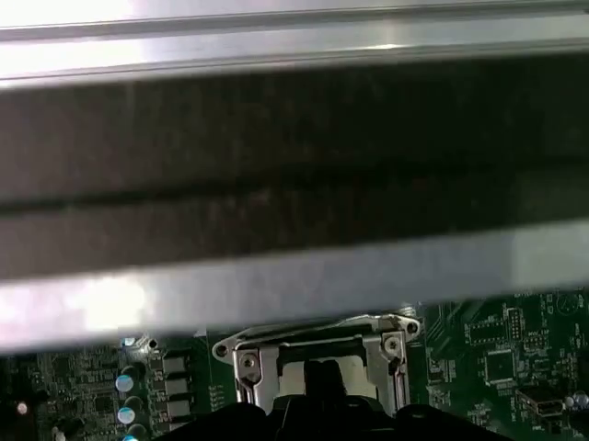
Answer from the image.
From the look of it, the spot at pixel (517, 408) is 18.7cm from the camera.
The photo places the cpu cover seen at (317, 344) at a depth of 17.4cm.
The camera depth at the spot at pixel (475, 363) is 18.5cm.
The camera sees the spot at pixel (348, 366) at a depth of 17.2cm.
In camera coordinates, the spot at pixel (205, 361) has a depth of 17.4cm.
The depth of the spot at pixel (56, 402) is 17.0cm.
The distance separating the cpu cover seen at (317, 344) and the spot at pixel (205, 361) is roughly 5.4cm.
